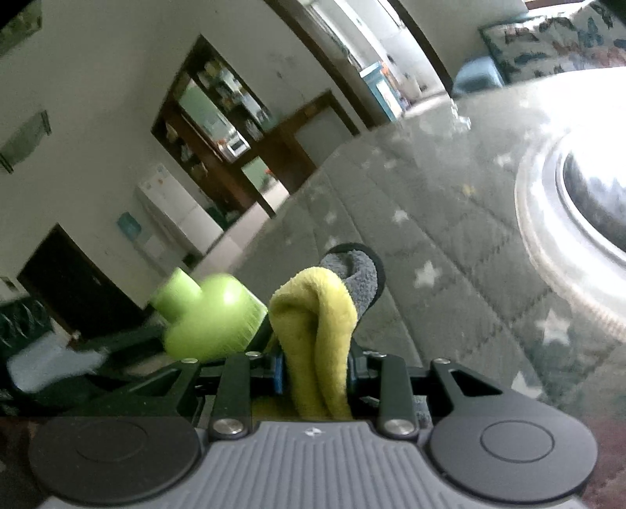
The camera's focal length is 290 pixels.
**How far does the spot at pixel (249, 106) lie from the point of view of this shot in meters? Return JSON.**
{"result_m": 2.68}

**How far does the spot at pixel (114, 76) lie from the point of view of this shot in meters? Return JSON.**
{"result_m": 2.33}

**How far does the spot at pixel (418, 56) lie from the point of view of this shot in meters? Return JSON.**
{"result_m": 2.86}

